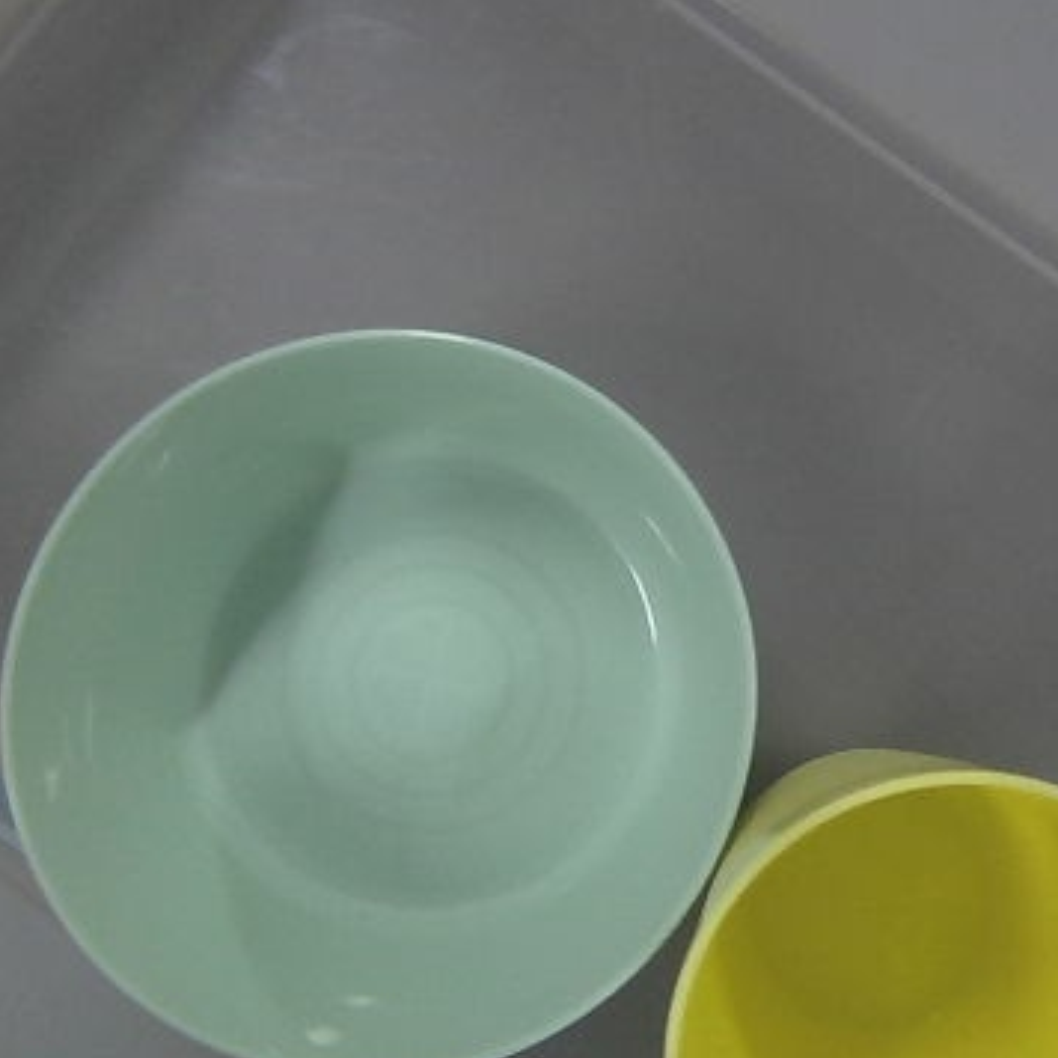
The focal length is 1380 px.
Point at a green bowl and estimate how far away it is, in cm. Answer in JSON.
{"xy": [381, 676], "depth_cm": 26.7}
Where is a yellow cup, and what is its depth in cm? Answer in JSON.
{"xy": [943, 952], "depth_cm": 25.4}
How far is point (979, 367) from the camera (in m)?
0.28
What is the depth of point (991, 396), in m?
0.28
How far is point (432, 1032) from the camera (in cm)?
22.8
